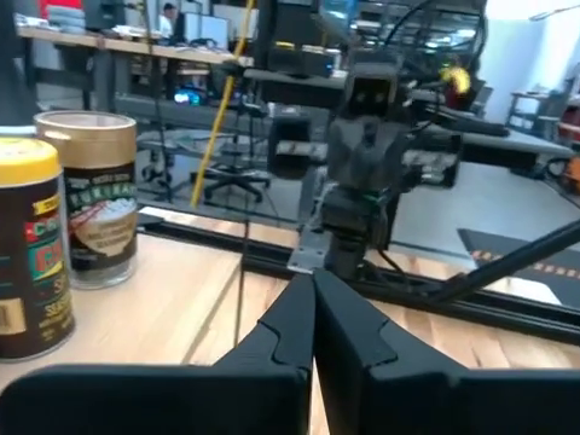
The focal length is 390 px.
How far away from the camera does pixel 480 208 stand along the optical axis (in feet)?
11.48

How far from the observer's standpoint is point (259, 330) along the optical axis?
0.07 m

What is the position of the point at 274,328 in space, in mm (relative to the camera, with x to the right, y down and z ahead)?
(-3, 20, 71)

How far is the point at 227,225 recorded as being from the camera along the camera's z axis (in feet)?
2.49

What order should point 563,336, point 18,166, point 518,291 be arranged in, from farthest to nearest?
point 518,291 → point 563,336 → point 18,166

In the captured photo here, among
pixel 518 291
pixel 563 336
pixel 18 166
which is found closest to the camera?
pixel 18 166

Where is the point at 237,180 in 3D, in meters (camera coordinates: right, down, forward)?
(-0.410, -0.286, 3.041)

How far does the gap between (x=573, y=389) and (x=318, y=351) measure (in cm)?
5.9

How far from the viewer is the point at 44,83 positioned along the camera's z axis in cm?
306.4

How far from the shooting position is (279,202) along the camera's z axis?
9.757 ft

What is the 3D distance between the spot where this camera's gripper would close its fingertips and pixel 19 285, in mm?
158

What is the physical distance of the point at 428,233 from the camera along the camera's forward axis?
9.008 feet

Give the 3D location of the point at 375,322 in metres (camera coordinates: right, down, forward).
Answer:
(0.016, 0.019, 0.073)

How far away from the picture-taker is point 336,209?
1.750 ft

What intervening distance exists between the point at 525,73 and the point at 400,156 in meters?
5.40

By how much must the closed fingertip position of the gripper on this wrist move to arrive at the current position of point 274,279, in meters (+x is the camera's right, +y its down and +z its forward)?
(-0.031, 0.075, 0.492)

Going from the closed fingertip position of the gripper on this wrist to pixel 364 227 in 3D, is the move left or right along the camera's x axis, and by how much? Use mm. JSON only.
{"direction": "right", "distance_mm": 92}

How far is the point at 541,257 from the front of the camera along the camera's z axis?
517 mm

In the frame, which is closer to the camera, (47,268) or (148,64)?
(47,268)

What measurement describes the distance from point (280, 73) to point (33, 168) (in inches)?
34.07

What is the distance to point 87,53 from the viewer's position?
266.2 centimetres

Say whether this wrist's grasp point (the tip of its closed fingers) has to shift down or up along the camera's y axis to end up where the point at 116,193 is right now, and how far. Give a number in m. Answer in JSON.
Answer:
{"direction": "up", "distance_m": 0.036}

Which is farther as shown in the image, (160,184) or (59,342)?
(160,184)

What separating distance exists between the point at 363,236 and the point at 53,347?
0.41 meters

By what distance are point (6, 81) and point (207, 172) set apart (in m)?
1.76

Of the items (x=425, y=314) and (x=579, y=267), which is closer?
(x=425, y=314)

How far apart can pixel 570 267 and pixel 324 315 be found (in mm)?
3127
